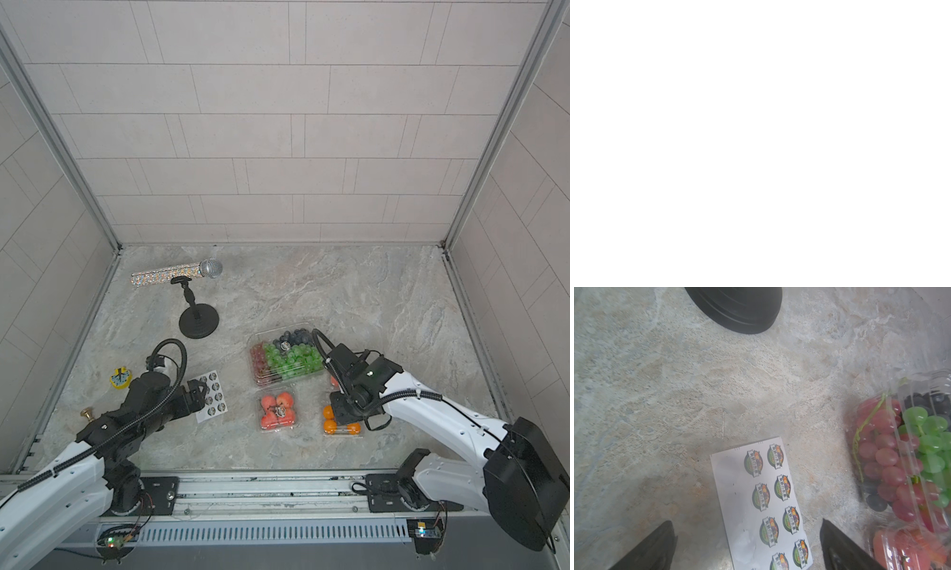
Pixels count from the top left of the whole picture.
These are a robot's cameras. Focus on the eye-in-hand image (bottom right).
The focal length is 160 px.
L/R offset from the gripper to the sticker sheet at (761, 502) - 1.1 cm right
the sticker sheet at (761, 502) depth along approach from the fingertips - 3.8 cm
